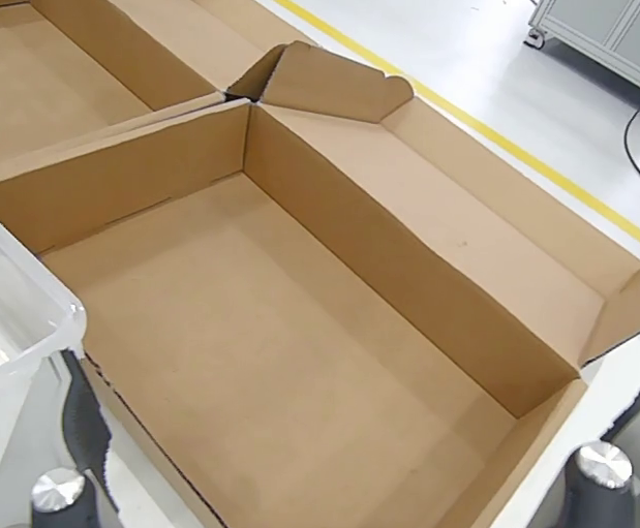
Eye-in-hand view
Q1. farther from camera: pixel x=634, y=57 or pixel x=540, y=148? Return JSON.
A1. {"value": "pixel x=634, y=57"}

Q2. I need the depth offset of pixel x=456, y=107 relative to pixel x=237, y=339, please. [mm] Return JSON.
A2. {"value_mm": 1708}

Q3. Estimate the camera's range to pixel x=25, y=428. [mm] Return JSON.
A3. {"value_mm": 96}

